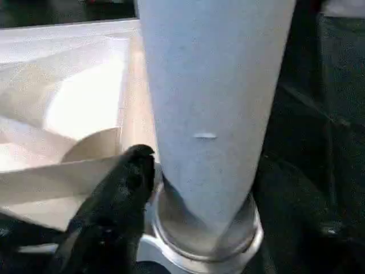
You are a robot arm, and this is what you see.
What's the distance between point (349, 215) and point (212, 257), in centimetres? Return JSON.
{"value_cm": 17.8}
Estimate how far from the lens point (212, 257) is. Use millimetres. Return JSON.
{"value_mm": 102}
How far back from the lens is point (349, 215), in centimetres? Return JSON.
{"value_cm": 20.8}
